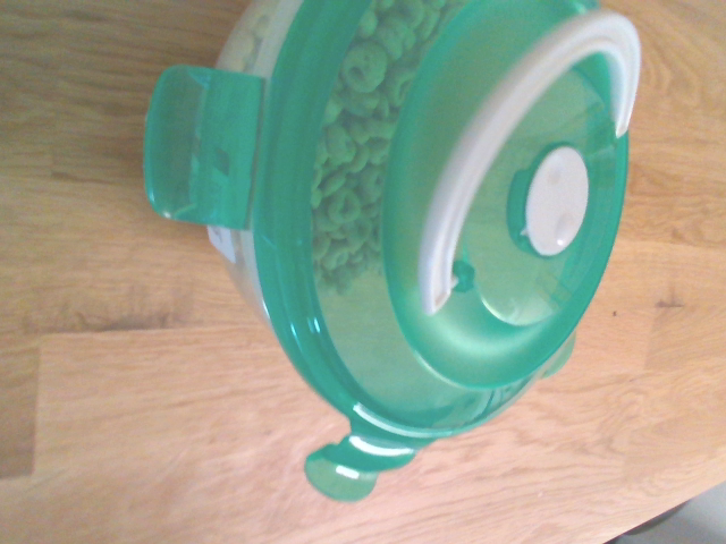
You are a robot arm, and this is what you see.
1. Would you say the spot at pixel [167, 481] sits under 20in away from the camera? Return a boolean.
True
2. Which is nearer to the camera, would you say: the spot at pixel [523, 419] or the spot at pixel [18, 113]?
The spot at pixel [18, 113] sits closer.
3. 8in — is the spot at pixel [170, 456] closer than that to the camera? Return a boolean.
False
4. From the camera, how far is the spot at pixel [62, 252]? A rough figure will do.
9in or so.
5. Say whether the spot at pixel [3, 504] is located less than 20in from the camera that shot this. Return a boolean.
True
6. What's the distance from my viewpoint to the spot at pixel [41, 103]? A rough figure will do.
I'd estimate 8in.
